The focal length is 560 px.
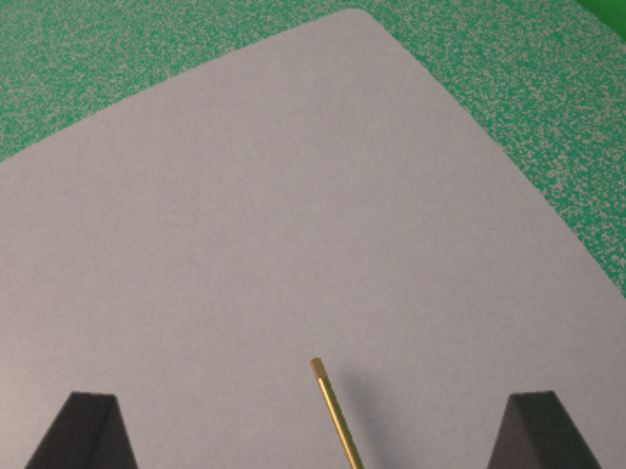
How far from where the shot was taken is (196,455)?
0.223m

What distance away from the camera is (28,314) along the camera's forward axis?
28.4 cm

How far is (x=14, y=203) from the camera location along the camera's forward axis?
0.341 meters

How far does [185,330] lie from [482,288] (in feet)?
0.464

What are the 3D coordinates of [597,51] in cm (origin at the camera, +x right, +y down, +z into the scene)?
(19.3, -12.5, 33.0)

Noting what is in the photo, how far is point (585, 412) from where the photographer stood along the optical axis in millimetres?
204

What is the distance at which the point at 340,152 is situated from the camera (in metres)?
0.311

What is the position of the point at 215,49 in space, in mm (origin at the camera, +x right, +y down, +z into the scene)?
(-73, -139, 399)

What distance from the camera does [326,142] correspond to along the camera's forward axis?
31.8 cm

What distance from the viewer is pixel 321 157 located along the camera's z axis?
0.311 m

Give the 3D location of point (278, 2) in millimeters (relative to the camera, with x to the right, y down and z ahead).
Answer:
(-28, -188, 424)

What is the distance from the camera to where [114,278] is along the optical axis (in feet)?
0.944

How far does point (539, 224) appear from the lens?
0.260 meters
